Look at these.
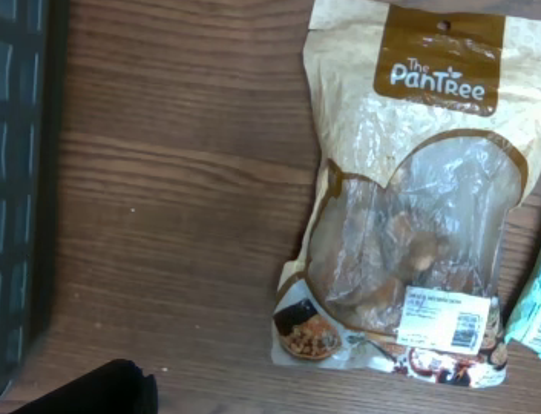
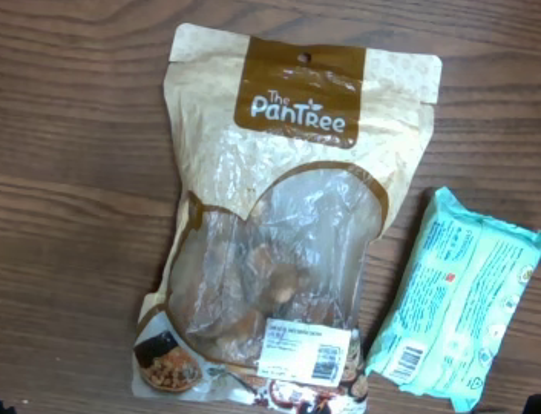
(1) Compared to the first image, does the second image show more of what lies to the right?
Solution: yes
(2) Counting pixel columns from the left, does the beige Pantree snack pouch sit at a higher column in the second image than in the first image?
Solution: no
